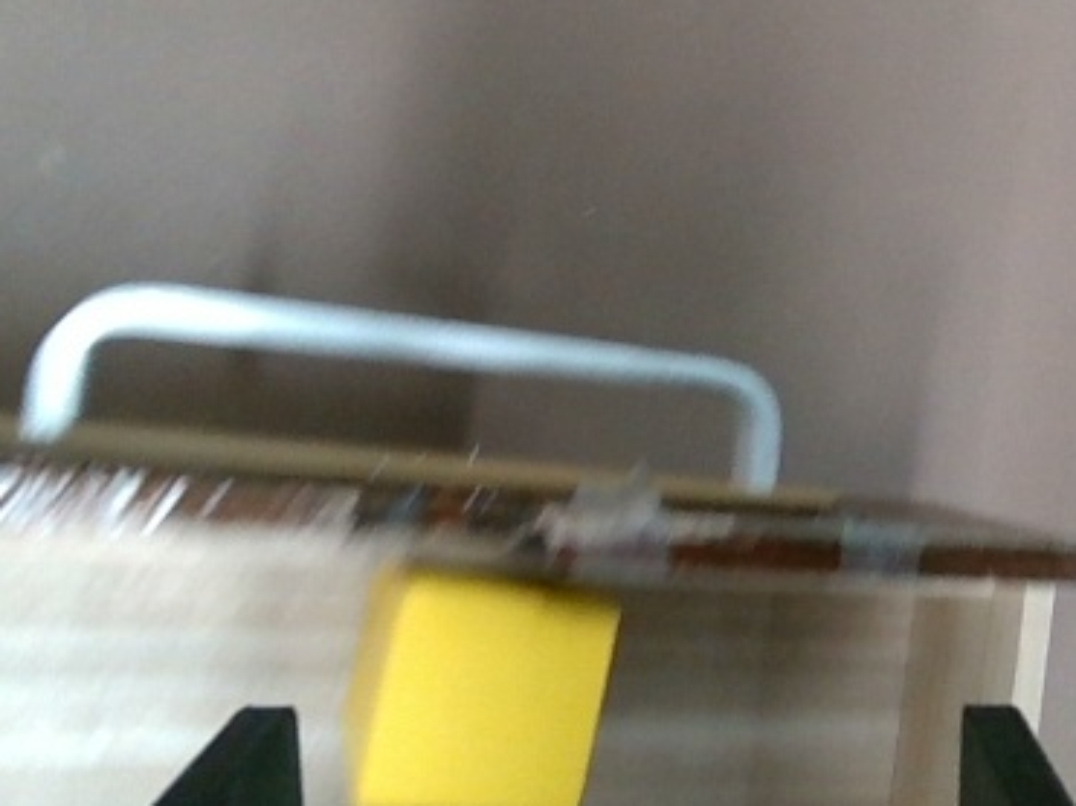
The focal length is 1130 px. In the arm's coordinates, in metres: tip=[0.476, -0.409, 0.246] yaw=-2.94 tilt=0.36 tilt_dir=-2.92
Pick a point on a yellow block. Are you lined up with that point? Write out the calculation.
Yellow block: at (482, 674)
Spot straight below the gripper: (514, 581)
Offset right in the picture: about -0.007 m
Offset up in the picture: about -0.020 m
Picture right, in the arm's axes = (cos(yaw), sin(yaw)) = (cos(-2.94), sin(-2.94)) = (-0.980, -0.200)
Picture up, in the arm's axes = (-sin(yaw), cos(yaw)) = (0.200, -0.980)
Move = offset right * picture right + offset up * picture up = -0.007 * (-0.980, -0.200) + (-0.020) * (0.200, -0.980) = (0.003, 0.021) m
New position = tip + move = (0.476, -0.409) + (0.003, 0.021) = (0.479, -0.388) m
Distance to move = sqrt(0.003^2 + 0.021^2) = 0.021 m
Lined up (within 0.02 m)? 0.021 >= 0.02, so no
